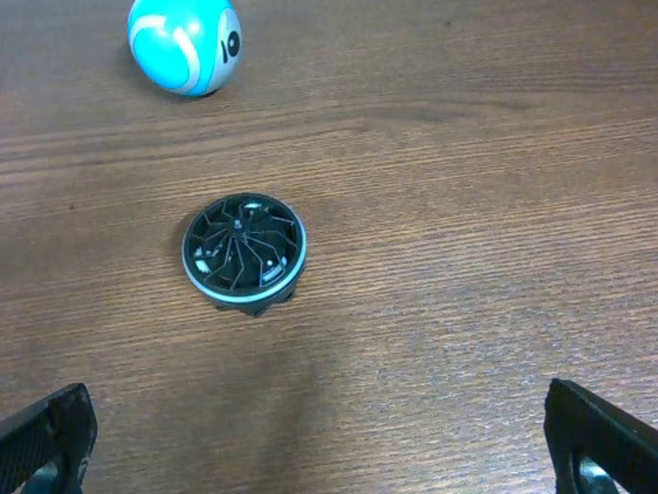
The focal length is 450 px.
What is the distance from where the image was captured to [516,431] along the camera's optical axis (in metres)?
0.17

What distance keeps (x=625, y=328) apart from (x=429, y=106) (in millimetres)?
150

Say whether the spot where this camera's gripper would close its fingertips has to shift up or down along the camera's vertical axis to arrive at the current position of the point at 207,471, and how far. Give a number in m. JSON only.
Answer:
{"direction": "down", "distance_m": 0.049}

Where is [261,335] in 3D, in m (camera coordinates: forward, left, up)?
(0.190, 0.029, -0.038)

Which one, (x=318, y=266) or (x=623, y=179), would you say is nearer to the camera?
(x=318, y=266)

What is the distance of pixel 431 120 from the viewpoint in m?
0.26

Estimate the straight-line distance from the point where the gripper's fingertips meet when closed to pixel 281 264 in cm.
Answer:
9.2

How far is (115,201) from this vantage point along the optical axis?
22.3cm

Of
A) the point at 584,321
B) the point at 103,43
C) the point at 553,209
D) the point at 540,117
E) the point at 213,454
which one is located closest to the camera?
the point at 213,454

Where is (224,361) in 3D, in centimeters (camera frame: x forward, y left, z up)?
(18.4, 4.4, -4.8)

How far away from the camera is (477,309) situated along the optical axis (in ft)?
0.65

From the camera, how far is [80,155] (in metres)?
0.24

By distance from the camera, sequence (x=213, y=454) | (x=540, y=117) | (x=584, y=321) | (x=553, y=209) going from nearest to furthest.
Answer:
(x=213, y=454)
(x=584, y=321)
(x=553, y=209)
(x=540, y=117)

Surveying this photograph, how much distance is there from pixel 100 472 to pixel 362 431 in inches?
3.93

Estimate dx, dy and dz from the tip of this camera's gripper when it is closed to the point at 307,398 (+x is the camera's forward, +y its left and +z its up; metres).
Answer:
(0.083, 0.004, -0.026)

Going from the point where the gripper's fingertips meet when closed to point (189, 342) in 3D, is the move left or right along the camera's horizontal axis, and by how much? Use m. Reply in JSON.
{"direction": "left", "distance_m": 0.055}

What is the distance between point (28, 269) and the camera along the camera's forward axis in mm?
202

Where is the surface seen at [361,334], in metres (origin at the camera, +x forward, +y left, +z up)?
(0.192, -0.014, -0.037)

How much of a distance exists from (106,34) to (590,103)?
0.31 meters

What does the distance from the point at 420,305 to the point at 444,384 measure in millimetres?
35

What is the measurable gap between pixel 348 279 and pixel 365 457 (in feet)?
0.24

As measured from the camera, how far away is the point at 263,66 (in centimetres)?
27.5

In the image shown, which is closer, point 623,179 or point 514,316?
point 514,316

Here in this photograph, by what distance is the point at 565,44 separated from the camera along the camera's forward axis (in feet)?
0.95

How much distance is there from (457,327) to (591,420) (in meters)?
0.12

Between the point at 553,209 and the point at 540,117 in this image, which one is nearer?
the point at 553,209

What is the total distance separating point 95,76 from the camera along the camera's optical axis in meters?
0.27
